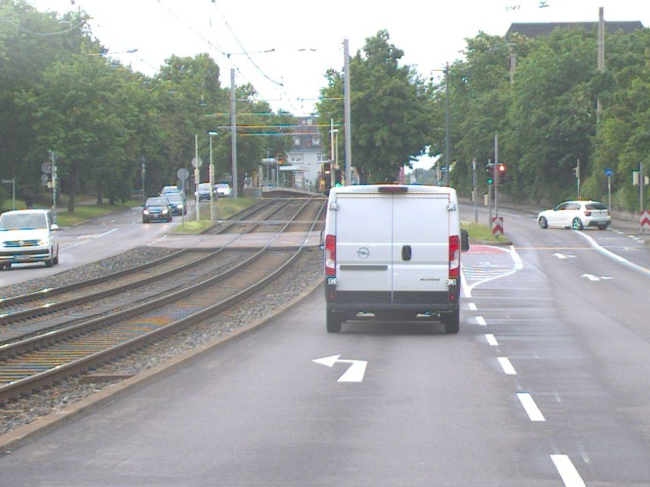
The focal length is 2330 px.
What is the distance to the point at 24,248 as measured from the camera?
78.3 metres

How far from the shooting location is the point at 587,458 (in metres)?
16.3

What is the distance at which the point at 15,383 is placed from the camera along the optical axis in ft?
81.3

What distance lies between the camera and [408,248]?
111 feet

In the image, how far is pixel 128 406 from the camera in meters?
20.6

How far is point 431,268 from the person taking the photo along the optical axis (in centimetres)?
3387

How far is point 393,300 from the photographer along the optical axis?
33.9 metres

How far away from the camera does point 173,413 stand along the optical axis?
780 inches
